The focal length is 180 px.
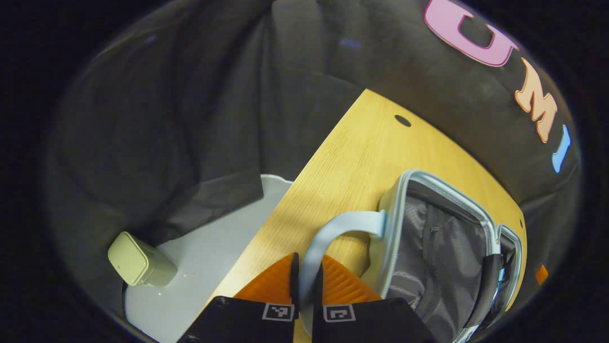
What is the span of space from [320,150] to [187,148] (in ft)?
1.314

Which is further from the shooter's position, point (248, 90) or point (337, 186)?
point (248, 90)

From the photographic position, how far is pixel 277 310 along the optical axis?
0.187 feet

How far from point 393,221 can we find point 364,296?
0.283ft

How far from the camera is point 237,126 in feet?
1.749

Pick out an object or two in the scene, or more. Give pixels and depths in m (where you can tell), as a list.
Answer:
- small greenish box [139, 260]
- plain grey floor [204, 259]: 0.590 m

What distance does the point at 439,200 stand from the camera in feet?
0.643

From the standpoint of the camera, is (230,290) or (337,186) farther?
(337,186)

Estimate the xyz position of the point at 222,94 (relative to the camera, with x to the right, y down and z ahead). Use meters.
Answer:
(-0.231, -0.249, 0.428)

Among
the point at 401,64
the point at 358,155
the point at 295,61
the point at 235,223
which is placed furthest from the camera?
the point at 235,223

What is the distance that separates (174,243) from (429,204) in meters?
0.894

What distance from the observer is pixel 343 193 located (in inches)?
9.11

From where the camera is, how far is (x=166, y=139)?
358mm

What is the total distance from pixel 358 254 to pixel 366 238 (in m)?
0.024

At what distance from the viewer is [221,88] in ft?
1.356

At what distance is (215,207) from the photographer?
0.635 metres

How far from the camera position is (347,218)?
155 mm

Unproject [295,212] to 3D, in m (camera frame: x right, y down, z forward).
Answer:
(-0.010, 0.052, 0.198)
